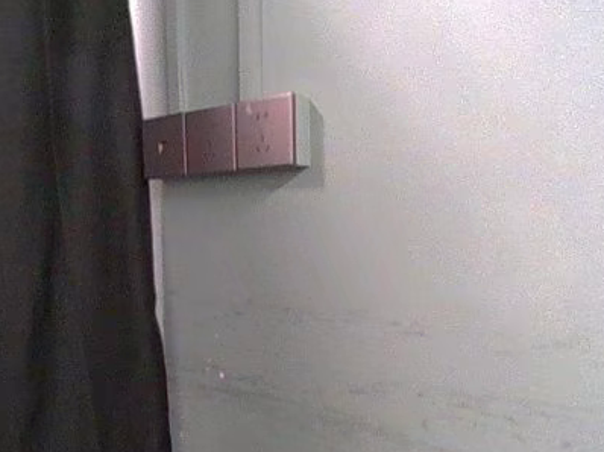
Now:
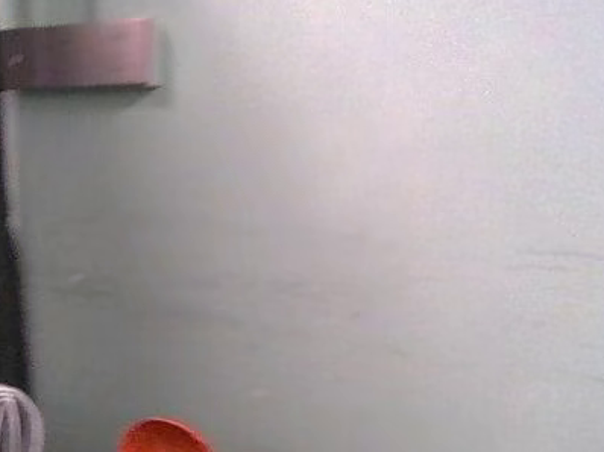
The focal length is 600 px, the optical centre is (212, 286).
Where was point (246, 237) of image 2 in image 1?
[414, 337]
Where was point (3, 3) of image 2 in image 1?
[150, 93]
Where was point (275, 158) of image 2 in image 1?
[448, 243]
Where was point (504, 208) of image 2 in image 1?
out of view
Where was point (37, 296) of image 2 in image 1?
[182, 392]
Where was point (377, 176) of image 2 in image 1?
[590, 265]
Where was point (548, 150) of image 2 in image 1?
out of view
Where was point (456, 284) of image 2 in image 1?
out of view
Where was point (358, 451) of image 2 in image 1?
out of view
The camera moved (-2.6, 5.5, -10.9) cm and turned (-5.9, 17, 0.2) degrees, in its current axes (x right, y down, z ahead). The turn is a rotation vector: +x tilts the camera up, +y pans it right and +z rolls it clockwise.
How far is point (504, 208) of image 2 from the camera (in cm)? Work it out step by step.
In image 1: out of view, so can't triangulate
Depth by eye: about 70.9 cm
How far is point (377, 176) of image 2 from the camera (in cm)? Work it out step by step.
In image 1: (590, 265)
Lens distortion: small
Corrected for the turn = (590, 265) rotated by (5.9, -17, -0.2) degrees = (377, 208)
Parallax in y = 208 - 176 = 32 px
Pixels from centre = 208 - 286 = -78 px
Depth = (focal length * move down - pixels from centre * move ahead) / parallax = (600 * 5.5 - (-78) * (-10.9)) / 32 = (3300 - 850.2) / 32 = 2449.8 / 32 = 76.6 cm
